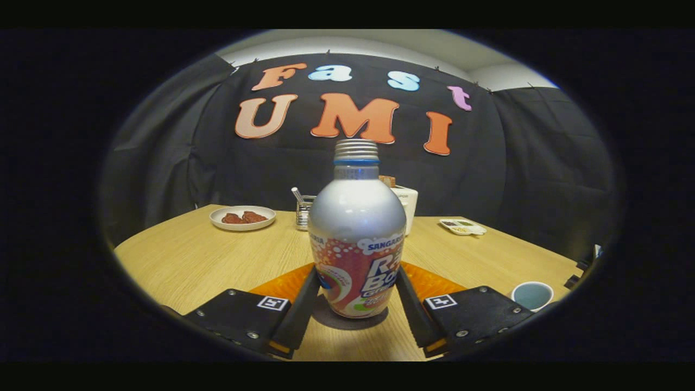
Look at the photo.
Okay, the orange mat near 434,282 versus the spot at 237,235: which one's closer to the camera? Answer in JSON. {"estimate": "orange mat near 434,282"}
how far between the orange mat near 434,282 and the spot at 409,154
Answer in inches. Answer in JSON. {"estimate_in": 26.8}
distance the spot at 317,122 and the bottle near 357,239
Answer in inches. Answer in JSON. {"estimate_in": 27.9}
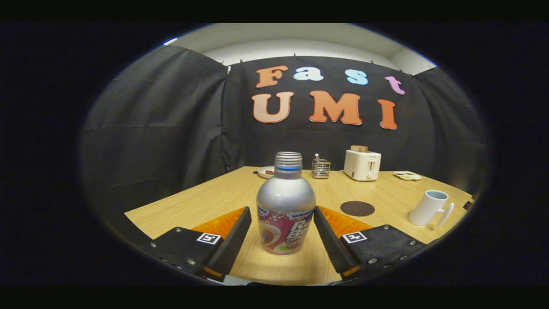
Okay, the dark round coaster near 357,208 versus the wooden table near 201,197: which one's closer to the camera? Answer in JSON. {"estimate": "dark round coaster"}
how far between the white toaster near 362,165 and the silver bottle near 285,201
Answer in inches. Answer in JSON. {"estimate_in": 20.4}
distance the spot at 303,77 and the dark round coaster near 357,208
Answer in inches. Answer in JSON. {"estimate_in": 39.0}
